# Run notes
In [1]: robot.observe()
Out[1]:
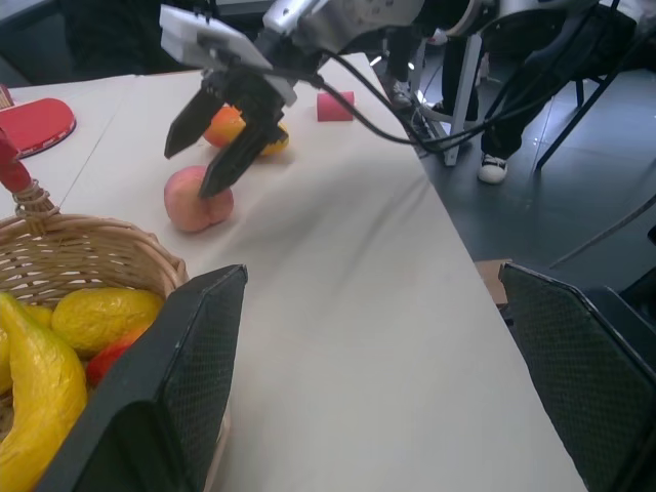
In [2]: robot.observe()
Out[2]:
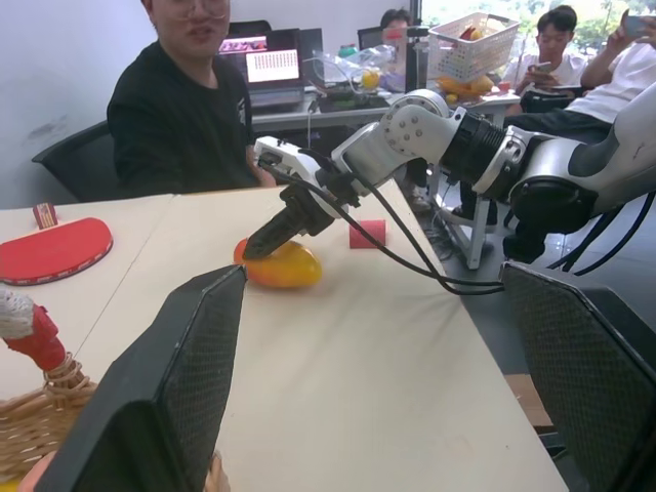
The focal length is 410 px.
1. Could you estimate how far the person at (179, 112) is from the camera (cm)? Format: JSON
{"answer_cm": 91.5}
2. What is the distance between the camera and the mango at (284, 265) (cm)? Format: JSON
{"answer_cm": 45.3}
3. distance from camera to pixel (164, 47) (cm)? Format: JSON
{"answer_cm": 92.0}
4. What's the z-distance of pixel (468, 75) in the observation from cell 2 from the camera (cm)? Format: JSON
{"answer_cm": 120.8}
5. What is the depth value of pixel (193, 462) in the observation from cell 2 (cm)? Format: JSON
{"answer_cm": 6.6}
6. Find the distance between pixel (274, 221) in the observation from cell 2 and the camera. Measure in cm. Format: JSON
{"answer_cm": 44.1}
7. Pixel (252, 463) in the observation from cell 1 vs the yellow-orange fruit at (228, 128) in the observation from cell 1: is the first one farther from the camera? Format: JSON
{"answer": false}
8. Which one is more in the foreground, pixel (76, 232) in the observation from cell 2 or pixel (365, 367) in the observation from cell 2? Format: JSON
{"answer": "pixel (365, 367) in the observation from cell 2"}
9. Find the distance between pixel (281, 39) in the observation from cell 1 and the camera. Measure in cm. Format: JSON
{"answer_cm": 29.6}
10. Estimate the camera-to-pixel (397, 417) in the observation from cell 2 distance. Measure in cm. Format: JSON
{"answer_cm": 32.8}
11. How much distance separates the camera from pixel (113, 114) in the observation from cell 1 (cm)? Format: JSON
{"answer_cm": 59.3}
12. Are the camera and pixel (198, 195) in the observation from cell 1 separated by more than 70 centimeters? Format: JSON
{"answer": false}
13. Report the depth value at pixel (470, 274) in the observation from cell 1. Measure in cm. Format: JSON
{"answer_cm": 33.5}
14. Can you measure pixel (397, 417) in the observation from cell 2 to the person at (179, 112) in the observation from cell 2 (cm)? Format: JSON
{"answer_cm": 83.4}
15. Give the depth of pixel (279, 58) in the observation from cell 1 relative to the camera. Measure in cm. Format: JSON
{"answer_cm": 30.2}
